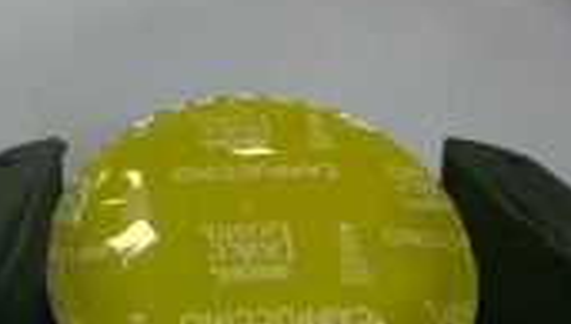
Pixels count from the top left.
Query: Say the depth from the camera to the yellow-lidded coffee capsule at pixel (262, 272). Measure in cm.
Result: 8.7
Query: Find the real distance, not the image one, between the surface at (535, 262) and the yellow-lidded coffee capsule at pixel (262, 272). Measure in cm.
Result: 3.0
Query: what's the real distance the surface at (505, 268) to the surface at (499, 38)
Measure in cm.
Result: 10.1
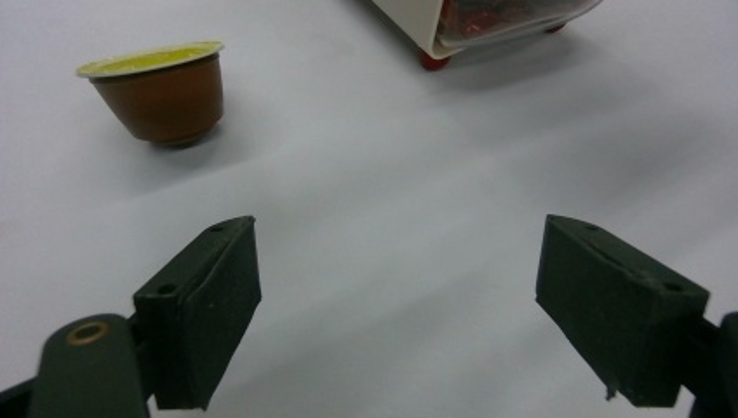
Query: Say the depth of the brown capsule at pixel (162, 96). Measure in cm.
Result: 13.7
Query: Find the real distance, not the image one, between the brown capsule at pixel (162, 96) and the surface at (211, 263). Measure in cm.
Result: 9.4
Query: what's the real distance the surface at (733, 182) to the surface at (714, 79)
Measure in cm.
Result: 8.6
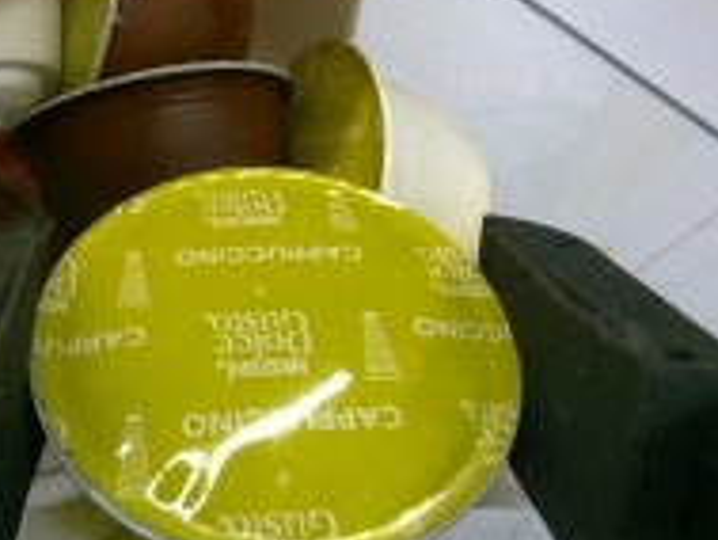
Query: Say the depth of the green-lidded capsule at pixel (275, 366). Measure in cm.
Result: 8.5
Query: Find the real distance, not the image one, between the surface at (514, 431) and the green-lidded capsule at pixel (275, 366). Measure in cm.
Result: 2.5
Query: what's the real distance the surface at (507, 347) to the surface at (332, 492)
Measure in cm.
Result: 2.6
